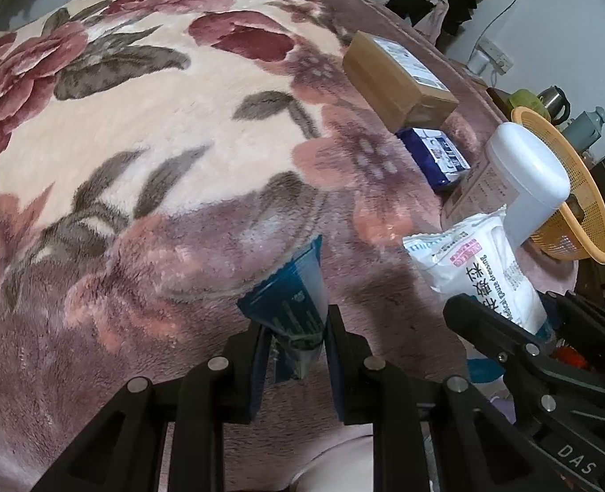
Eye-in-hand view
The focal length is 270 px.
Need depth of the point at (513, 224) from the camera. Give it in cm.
I'd estimate 20.1 cm.

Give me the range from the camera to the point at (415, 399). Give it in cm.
The point at (415, 399) sits about 6.1 cm away.

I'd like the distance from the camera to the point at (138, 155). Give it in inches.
Roughly 9.1 in.

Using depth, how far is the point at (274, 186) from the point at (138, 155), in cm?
roughly 14.6 cm

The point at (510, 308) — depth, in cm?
It's 9.3 cm away.

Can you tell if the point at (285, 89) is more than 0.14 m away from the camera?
Yes.

